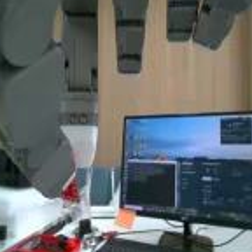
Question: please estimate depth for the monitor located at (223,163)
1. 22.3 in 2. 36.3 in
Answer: 2.

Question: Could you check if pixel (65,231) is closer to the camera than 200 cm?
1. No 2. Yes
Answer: 2.

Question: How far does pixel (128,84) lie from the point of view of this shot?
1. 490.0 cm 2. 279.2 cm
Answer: 2.

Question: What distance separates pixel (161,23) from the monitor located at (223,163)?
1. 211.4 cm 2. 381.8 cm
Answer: 1.

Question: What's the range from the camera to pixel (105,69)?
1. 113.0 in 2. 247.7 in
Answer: 1.

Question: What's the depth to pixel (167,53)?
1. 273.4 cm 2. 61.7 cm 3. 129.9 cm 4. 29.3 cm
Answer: 1.

